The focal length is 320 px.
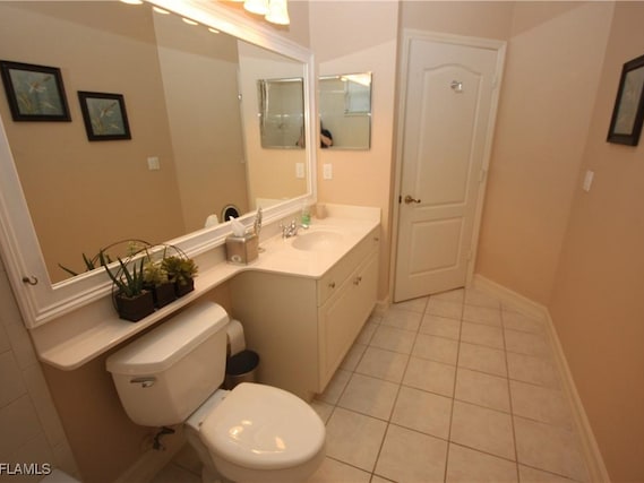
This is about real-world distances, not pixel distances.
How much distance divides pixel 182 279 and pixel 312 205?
4.30ft

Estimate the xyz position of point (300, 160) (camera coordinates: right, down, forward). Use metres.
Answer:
(-0.14, -0.56, 2.22)

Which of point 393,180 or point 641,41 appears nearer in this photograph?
point 641,41

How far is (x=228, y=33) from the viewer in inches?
58.2

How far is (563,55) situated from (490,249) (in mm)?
1489

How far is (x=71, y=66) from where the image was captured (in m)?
1.01

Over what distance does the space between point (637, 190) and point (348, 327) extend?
151cm

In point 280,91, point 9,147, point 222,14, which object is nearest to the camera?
point 9,147

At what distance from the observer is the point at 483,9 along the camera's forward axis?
2.16 meters

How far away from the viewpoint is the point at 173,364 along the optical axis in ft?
3.56

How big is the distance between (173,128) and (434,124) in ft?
5.76

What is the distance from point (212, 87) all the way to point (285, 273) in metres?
0.94

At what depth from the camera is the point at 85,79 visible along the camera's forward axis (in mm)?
1048

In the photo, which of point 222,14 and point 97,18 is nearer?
point 97,18

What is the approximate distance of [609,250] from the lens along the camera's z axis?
1.50m

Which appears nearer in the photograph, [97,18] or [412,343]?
[97,18]

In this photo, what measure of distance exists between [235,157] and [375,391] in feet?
4.97

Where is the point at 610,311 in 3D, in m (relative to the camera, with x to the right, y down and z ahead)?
(1.33, 0.32, 1.42)

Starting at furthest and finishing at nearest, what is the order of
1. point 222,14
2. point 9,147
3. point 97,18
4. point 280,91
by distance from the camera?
point 280,91
point 222,14
point 97,18
point 9,147

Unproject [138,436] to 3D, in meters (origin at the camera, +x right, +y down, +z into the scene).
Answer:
(-0.74, 0.79, 1.33)

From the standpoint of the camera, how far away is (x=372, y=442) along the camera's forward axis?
4.99 ft

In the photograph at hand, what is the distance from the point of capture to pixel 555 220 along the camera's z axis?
7.26ft

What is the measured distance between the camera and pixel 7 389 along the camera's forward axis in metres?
0.91
